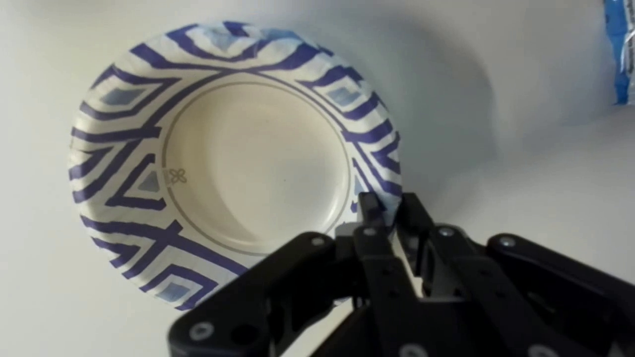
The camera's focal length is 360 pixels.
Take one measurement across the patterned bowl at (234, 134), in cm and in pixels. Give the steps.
Real span ≈ 13.7 cm
Edge pixels: (80, 212), (370, 88)
Apparent span = √((370 - 80)² + (212 - 88)²) = 315 px
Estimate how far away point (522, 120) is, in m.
0.18
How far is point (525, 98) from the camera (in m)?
0.18
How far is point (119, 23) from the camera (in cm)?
17.0
